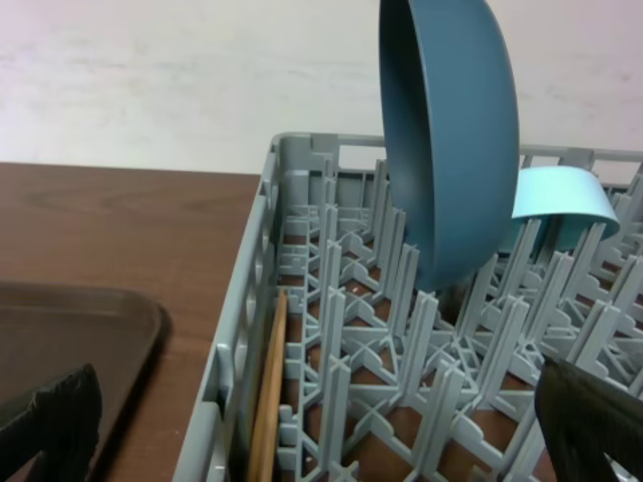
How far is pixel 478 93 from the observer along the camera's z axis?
189 mm

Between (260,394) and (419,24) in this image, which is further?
(260,394)

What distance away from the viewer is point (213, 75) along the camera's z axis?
535 millimetres

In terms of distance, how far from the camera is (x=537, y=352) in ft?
1.051

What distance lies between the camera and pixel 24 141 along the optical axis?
1.911 feet

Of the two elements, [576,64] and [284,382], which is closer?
[284,382]

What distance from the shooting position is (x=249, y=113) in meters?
0.559

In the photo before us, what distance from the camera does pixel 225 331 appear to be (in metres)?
0.201

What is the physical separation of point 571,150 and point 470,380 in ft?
1.007

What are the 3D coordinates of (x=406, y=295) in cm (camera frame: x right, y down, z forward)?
(6.0, 3.8, 30.7)

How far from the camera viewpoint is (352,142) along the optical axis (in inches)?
17.69

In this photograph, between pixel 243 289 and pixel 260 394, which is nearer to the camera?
pixel 243 289

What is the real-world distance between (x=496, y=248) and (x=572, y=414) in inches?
6.08

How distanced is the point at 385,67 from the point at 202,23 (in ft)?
0.911

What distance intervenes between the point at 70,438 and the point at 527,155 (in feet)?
1.597

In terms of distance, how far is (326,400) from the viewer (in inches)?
8.49

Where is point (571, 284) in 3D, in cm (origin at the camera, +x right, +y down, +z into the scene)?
(21.0, 3.7, 36.6)
